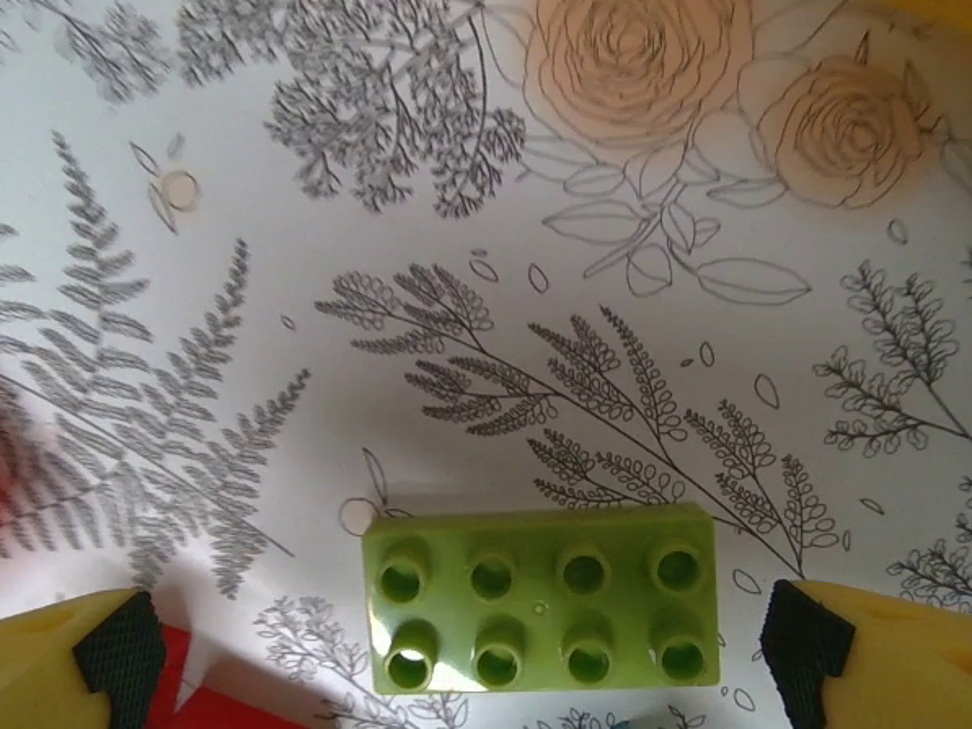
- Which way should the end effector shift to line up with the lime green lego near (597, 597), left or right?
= right
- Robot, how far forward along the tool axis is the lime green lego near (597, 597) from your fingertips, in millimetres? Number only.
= 15
